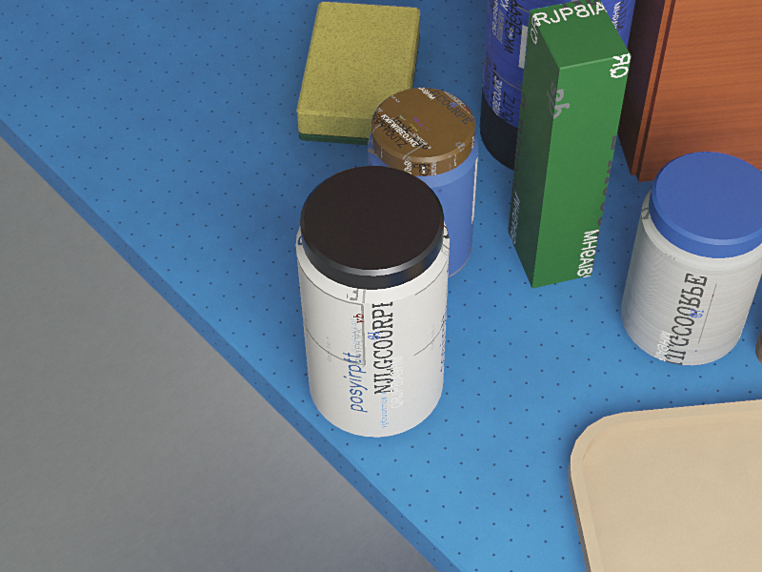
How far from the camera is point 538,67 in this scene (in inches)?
28.53

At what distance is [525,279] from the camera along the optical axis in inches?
33.09

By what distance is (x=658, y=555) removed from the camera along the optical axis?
0.723 metres

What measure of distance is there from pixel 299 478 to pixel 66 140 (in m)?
0.961

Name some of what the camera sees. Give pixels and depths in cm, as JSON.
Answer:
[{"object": "jar", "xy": [695, 258], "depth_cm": 72.4}]

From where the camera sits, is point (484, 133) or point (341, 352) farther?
point (484, 133)

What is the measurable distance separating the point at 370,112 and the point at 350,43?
6.8cm

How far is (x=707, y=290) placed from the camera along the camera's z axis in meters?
0.737

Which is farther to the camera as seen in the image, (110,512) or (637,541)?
(110,512)

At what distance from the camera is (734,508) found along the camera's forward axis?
74.0cm

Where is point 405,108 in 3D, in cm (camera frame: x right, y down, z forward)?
(1.4, -10.0, 77.2)

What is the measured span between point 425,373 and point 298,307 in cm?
12.4

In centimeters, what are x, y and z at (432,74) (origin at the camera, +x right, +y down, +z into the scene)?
(3.6, -14.7, 95.1)

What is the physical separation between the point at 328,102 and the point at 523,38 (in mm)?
151

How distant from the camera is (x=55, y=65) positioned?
3.152 ft

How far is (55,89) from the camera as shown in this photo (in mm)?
946

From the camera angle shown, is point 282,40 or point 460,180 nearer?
point 460,180

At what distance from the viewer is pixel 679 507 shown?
2.429ft
